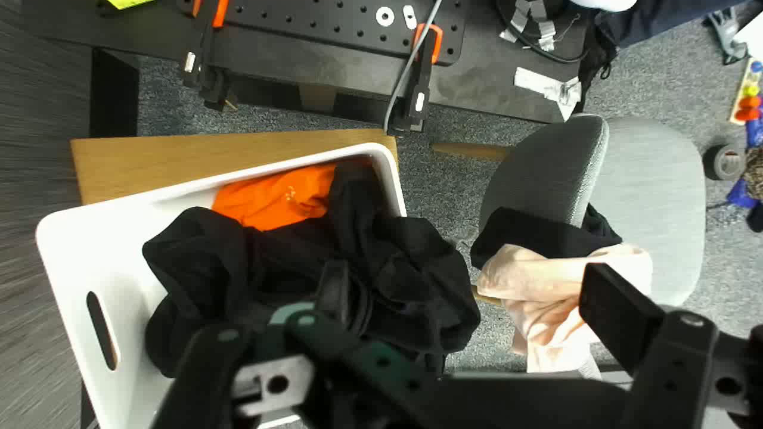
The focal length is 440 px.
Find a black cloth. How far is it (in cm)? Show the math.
Pixel: (234, 270)
Opposite edges: (156, 274), (462, 258)
Size in the image = √((462 - 156)² + (274 - 258)²) = 306 px
True size ≈ 37.8 cm
Depth = focal length × true size / size in the image = 440 × 37.8 / 306 = 54.4 cm
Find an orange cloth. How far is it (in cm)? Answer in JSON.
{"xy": [271, 201], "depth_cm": 58.8}
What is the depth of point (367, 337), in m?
0.499
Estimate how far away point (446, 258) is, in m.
0.499
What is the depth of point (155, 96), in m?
1.208
